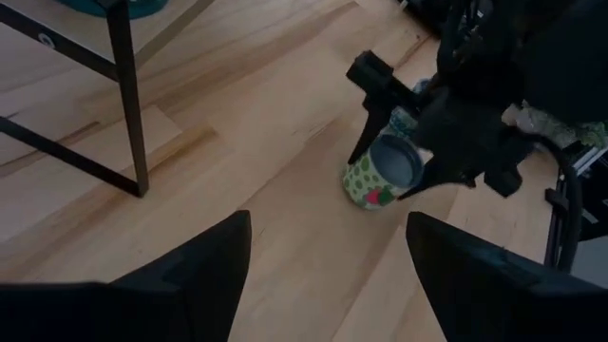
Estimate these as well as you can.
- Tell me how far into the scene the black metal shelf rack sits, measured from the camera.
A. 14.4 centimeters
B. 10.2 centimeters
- A
